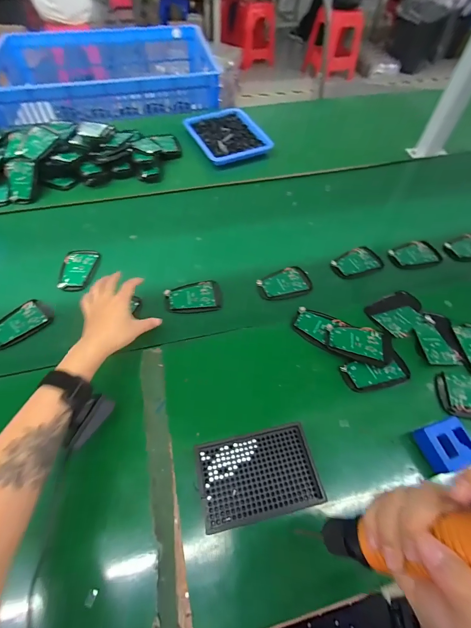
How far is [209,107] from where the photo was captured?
0.894 meters

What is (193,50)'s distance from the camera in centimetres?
110.2

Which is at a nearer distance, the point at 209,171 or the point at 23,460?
the point at 23,460

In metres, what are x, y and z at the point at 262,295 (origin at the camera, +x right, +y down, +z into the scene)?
(0.048, -0.033, 0.539)

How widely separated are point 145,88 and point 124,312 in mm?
784

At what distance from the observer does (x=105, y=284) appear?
1.448 feet

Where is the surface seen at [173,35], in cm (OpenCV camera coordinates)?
(-22.7, -101.7, 109.0)

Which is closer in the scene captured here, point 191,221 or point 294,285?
point 294,285

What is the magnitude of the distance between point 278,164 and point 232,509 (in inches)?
37.88

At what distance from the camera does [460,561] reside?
0.526 feet

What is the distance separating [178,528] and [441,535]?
0.271 meters

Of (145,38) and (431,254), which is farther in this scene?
(145,38)

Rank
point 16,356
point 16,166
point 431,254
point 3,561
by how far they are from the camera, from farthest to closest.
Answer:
1. point 16,356
2. point 16,166
3. point 431,254
4. point 3,561

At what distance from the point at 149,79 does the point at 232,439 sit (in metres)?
0.968

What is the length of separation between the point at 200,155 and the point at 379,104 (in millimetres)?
479

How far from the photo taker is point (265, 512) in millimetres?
333

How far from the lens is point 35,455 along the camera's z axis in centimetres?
27.4

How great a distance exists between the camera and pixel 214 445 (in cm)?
37.5

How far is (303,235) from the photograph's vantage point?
64.4 centimetres

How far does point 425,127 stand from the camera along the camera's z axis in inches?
30.38

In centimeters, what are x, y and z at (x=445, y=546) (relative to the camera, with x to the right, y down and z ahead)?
(11.7, 12.9, 16.9)

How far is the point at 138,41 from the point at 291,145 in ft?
2.601

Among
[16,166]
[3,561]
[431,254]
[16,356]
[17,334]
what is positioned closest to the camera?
[3,561]
